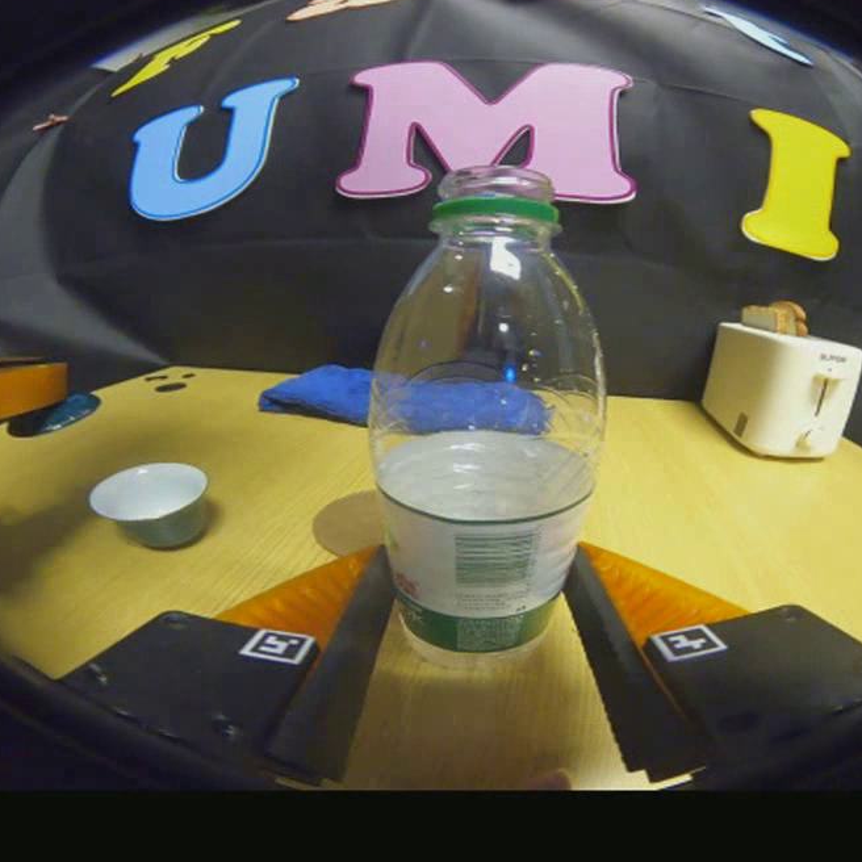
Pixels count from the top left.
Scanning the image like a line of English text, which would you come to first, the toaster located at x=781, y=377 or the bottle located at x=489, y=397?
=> the bottle
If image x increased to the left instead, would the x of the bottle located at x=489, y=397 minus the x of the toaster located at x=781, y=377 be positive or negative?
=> positive
